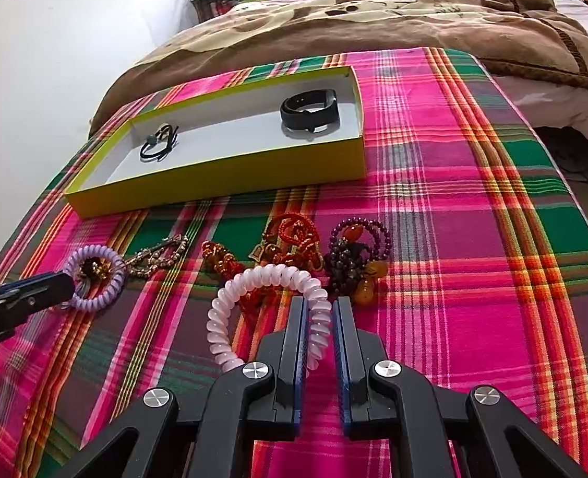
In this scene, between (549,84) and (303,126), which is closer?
(303,126)

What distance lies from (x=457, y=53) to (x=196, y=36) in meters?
0.95

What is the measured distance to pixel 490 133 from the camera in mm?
216

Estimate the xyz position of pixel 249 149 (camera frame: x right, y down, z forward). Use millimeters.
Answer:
(-40, -78, 272)

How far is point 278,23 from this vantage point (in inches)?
36.25

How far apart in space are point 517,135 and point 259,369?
0.848ft

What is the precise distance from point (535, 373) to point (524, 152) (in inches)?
6.65

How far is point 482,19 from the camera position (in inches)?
27.33

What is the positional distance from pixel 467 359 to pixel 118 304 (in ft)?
0.67

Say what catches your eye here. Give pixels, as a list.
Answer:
- pink coil band [267,299]

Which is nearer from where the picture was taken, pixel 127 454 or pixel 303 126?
pixel 127 454

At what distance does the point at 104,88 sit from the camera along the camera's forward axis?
1482 mm

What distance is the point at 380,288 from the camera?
15.6 cm

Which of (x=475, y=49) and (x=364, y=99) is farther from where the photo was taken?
(x=475, y=49)

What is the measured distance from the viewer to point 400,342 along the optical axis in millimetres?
133

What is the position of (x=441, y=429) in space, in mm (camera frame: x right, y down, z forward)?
(29, 39, 51)

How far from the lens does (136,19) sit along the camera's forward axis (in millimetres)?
1591

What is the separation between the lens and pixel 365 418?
0.205 ft
